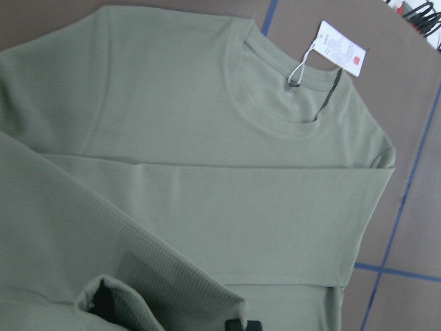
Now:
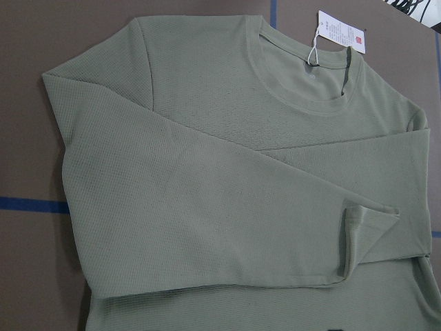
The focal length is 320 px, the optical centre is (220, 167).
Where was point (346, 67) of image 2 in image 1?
[330, 90]
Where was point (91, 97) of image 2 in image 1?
[35, 90]
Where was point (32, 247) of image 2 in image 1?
out of view
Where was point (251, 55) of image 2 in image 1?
[227, 64]
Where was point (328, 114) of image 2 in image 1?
[292, 137]
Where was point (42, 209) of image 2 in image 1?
out of view
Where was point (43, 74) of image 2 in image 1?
out of view
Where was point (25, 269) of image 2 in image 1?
out of view
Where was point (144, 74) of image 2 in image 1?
[100, 70]
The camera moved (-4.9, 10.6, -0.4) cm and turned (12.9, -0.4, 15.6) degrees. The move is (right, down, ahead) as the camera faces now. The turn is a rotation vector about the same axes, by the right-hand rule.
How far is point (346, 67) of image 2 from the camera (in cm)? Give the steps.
Same point in image 1: (330, 90)
Lens distortion: small
Corrected for the turn = (330, 90) rotated by (-12.9, 0.4, -15.6) degrees = (314, 137)
Shift in y = 137 - 67 = 70 px
Pixels from centre = 137 - 167 = -30 px
Depth = (focal length × move down - pixels from centre × move ahead) / shift = (320 × 10.6 - (-30) × (-0.4)) / 70 = (3392 - 12) / 70 = 3380 / 70 = 48.3 cm
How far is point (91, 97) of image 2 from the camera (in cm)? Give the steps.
Same point in image 1: (35, 90)
Lens distortion: small
Corrected for the turn = (35, 90) rotated by (-12.9, 0.4, -15.6) degrees = (36, 214)
Shift in y = 214 - 97 = 117 px
Pixels from centre = 214 - 167 = 47 px
Depth = (focal length × move down - pixels from centre × move ahead) / shift = (320 × 10.6 - 47 × (-0.4)) / 117 = (3392 - (-18.8)) / 117 = 3410.8 / 117 = 29.2 cm
